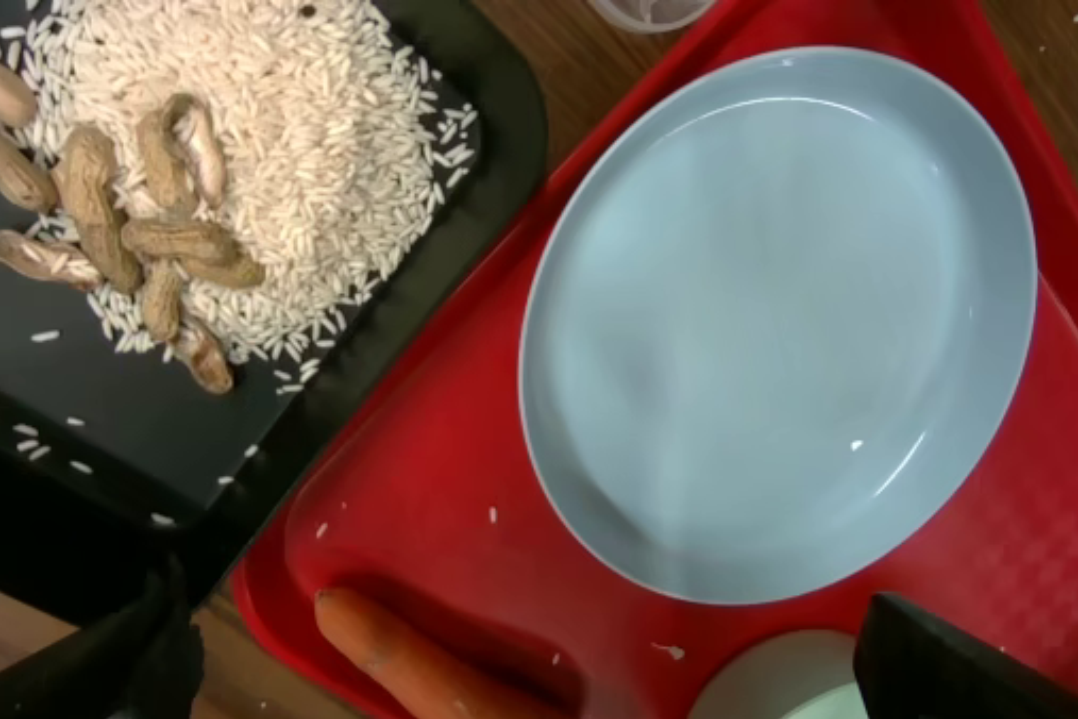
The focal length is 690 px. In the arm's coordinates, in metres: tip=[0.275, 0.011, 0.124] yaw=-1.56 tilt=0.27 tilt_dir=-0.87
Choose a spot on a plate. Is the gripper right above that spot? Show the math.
Plate: pixel (779, 322)
Going straight down, the gripper lands at: (438, 372)
Error right in the picture ≈ 0.119 m
Error up in the picture ≈ 0.013 m
Picture right, in the arm's axes = (cos(yaw), sin(yaw)) = (cos(-1.56), sin(-1.56)) = (0.011, -1.000)
Picture up, in the arm's axes = (-sin(yaw), cos(yaw)) = (1.000, 0.011)
Move = error right × picture right + error up × picture up = 0.119 × (0.011, -1.000) + 0.013 × (1.000, 0.011) = (0.014, -0.119) m
Goal = tip + move = (0.275, 0.011) + (0.014, -0.119) = (0.289, -0.108) m
Length of the move = √(0.014² + (-0.119)²) = 0.120 m
Lined up (within 0.02 m)? 0.120 ≥ 0.02, so no
